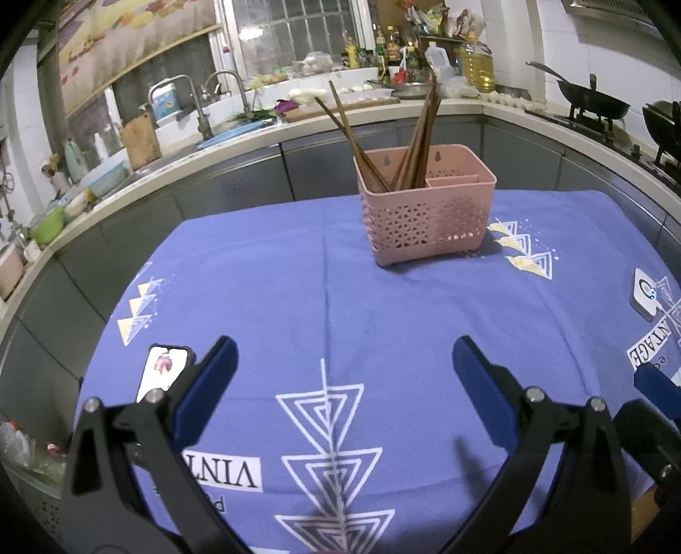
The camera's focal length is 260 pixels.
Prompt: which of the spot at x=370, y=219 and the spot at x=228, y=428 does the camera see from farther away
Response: spot at x=370, y=219

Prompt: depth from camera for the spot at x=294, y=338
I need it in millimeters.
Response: 270

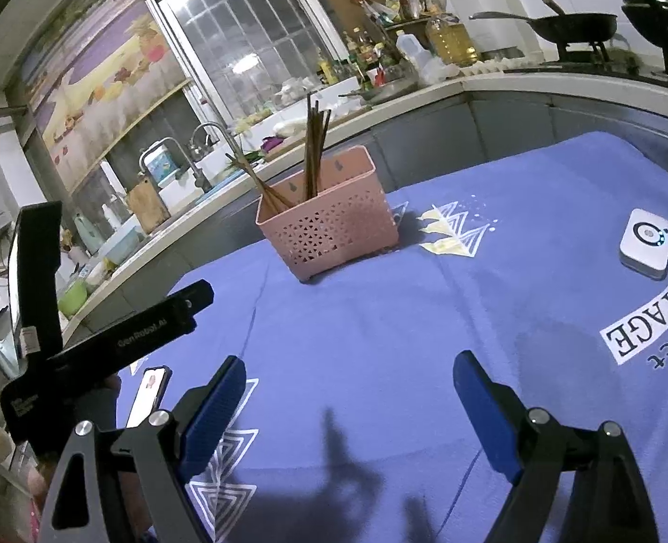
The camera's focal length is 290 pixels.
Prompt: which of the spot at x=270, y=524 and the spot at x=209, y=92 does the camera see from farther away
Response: spot at x=209, y=92

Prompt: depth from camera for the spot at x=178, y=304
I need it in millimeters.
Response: 130

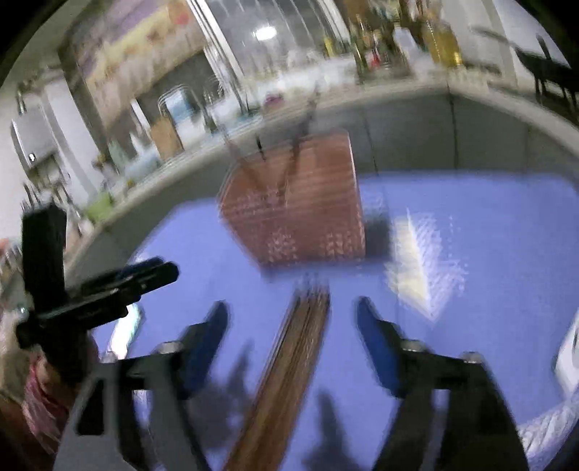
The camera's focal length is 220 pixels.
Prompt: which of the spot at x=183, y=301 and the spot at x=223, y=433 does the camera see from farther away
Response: spot at x=183, y=301

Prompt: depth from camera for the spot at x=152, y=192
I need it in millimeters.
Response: 853

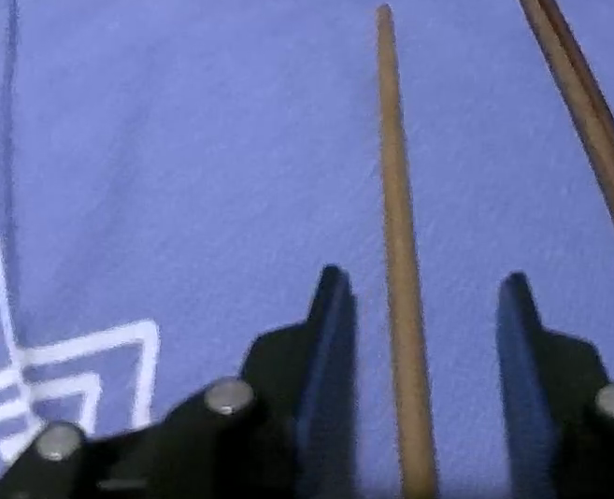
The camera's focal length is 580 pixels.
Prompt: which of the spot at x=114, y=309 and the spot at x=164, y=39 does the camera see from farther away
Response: spot at x=164, y=39

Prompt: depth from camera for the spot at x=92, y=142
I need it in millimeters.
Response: 146

